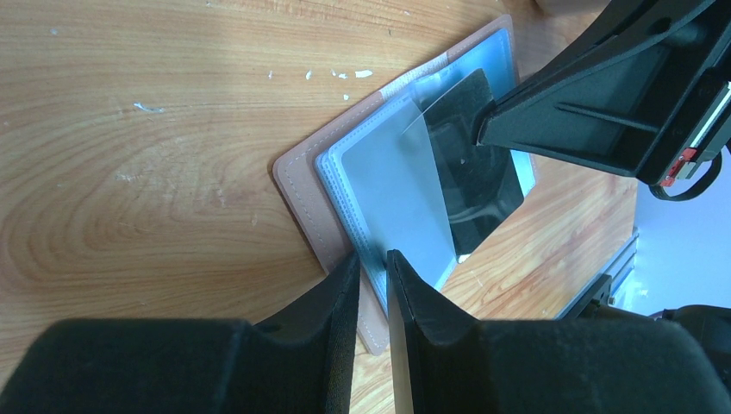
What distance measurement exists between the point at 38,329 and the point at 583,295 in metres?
0.482

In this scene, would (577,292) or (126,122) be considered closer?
(126,122)

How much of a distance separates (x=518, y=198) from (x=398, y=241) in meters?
0.109

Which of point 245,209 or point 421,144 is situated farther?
point 421,144

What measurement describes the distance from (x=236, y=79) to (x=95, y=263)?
2.47 inches

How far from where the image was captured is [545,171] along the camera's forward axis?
0.965 feet

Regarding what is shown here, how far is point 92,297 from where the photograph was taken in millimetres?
93

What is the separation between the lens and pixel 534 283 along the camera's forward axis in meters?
0.312

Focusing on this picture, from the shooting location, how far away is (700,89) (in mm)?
159

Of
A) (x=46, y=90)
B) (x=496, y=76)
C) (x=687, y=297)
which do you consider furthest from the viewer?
(x=687, y=297)

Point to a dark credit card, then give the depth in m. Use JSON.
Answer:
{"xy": [474, 172], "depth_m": 0.195}

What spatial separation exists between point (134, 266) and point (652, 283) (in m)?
0.788

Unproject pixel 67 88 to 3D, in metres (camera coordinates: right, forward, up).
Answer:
(-0.070, 0.084, 0.028)

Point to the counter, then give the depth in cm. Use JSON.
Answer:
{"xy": [130, 128], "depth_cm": 9.4}

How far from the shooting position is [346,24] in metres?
0.137

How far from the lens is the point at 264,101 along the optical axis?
11.8cm

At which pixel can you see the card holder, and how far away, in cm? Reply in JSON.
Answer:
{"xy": [296, 176], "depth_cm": 13.0}

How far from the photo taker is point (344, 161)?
13.8 centimetres

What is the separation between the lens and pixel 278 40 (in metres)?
0.119

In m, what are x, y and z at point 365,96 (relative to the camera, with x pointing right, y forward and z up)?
(-0.003, 0.148, 0.046)
